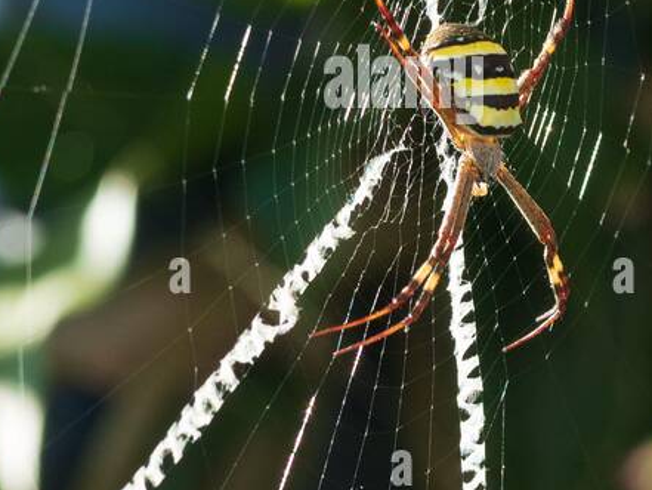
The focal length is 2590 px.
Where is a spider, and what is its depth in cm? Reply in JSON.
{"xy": [478, 141], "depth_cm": 20.4}
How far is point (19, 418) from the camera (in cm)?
17.7
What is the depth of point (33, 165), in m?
0.192
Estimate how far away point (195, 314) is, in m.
0.194
